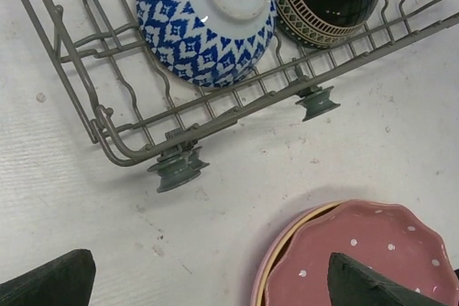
Operator: Express, in the camera's frame, the shift needed to bring the rack @ column 194, row 112 to the location of the patterned bowl @ column 204, row 26: left/right, up/down, forward/back. (Unit: centimetres)
Robot: 1.1cm right, then 4.7cm up, then 5.6cm back.
Operator: Looking at this wrist camera image, in which direction, left or right, would the dark pink plate @ column 372, row 231 have to be shifted to sit in line with the gripper?
Robot: Left.
Operator: To land on the rack @ column 194, row 112, should the dark pink plate @ column 372, row 231 move up or down on screen?
Robot: Up.
Operator: Does forward motion of 28cm put the gripper's fingertips on the near side of the point level with the dark pink plate @ column 372, row 231?
Robot: No.
